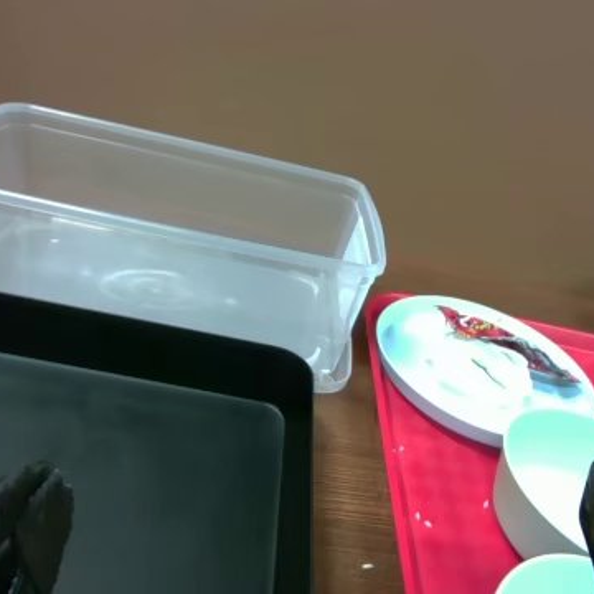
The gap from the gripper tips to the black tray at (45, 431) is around 254 millimetres.
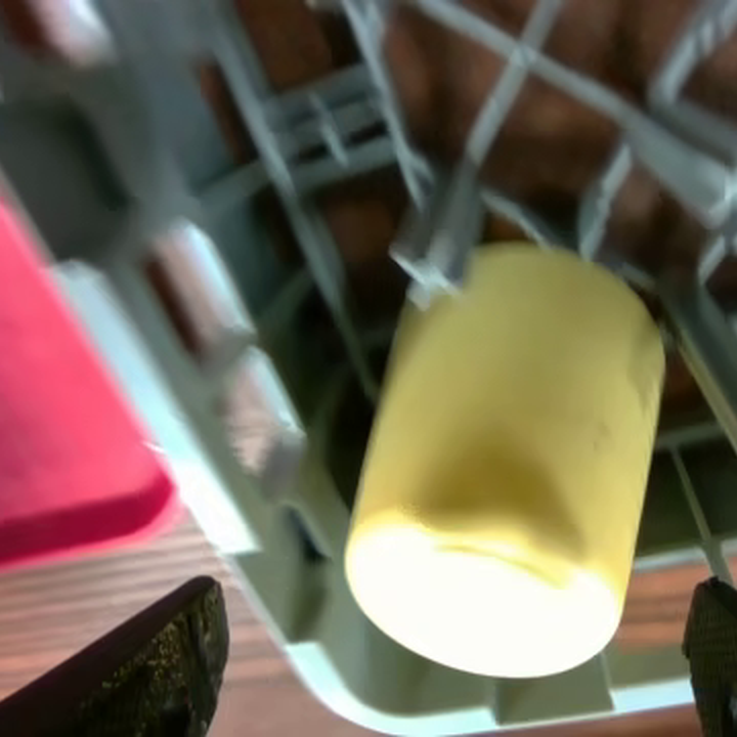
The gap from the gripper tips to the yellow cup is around 45 millimetres.
